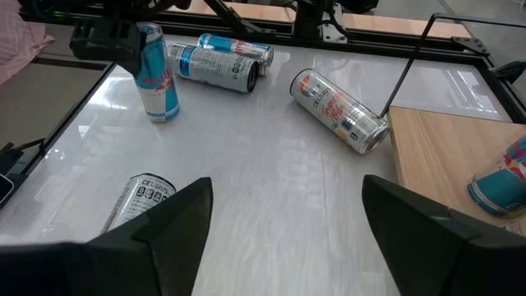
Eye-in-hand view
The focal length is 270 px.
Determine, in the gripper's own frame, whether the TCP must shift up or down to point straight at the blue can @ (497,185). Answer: down
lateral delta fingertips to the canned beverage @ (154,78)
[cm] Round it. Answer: 16 cm to the left
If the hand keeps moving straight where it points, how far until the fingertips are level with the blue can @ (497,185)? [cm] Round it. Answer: 14 cm
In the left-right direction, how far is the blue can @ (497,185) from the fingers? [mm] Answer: 228 mm to the right
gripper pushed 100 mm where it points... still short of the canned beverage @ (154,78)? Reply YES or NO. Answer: YES
